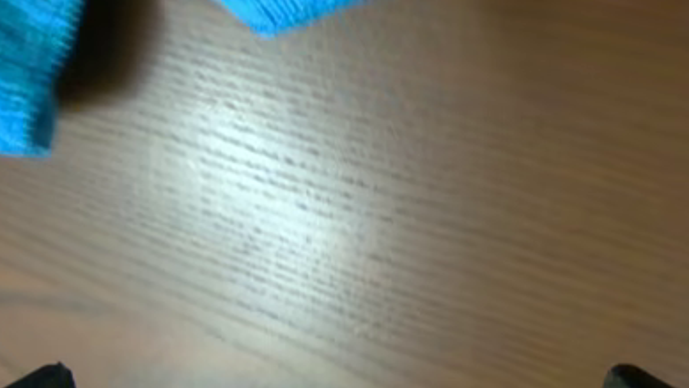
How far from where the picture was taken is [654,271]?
0.180m

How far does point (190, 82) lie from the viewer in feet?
0.622

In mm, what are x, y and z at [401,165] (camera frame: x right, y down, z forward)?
(18, -9, 185)

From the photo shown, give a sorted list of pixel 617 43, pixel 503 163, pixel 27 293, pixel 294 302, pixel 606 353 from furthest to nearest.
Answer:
pixel 27 293, pixel 294 302, pixel 606 353, pixel 503 163, pixel 617 43

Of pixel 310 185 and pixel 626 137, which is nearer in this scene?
pixel 626 137

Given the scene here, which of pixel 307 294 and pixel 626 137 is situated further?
pixel 307 294

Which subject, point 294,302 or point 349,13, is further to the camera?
point 294,302

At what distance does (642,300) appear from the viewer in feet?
0.608

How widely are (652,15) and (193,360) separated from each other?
21.2cm

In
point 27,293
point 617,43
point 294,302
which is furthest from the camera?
point 27,293

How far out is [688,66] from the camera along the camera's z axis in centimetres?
15.3

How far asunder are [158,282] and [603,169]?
17.0 centimetres

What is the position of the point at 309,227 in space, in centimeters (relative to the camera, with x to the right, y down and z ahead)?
(-1.3, 1.2, 20.3)

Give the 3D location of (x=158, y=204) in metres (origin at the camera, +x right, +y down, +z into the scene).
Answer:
(-0.070, 0.004, 0.215)

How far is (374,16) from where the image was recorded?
6.55 inches

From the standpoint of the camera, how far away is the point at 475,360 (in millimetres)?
212

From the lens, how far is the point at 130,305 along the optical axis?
24.3 cm

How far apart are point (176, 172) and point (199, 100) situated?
0.031m

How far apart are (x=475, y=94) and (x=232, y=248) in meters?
0.105

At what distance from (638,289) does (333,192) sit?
103 mm

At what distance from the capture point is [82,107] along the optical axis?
20.4 centimetres

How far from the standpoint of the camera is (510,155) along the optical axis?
17.5cm

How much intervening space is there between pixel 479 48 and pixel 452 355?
11.2 cm
